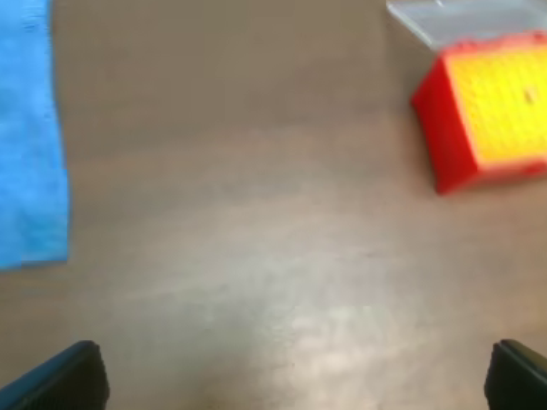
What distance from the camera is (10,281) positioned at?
289 mm

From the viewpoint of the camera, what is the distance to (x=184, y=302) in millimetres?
295

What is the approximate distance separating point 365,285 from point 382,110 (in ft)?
0.433

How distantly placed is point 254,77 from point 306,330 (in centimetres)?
18.5

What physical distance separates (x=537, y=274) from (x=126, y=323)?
0.281 m

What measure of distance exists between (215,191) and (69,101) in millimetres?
121

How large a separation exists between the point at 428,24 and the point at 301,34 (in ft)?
0.342

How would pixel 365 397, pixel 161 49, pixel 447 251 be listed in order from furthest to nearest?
pixel 161 49 > pixel 447 251 > pixel 365 397

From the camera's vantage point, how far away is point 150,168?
1.039 ft

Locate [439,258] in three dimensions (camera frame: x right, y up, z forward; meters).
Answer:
(0.115, -0.037, 0.318)

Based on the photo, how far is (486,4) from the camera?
378mm

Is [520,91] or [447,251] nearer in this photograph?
[520,91]

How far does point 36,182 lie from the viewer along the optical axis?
30.5 centimetres

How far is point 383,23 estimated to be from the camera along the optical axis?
366 millimetres

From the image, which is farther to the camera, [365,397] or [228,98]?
[228,98]

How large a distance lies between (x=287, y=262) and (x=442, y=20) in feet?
0.771

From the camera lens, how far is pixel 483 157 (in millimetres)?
279

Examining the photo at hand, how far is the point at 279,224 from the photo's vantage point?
31.5cm

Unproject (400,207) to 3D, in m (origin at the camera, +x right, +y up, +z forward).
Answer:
(0.090, -0.001, 0.326)

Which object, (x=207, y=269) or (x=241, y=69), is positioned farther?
(x=241, y=69)

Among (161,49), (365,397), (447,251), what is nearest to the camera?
(365,397)

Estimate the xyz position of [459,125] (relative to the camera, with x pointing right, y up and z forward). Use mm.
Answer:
(118, 50, 288)

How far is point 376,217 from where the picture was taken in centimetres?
32.2
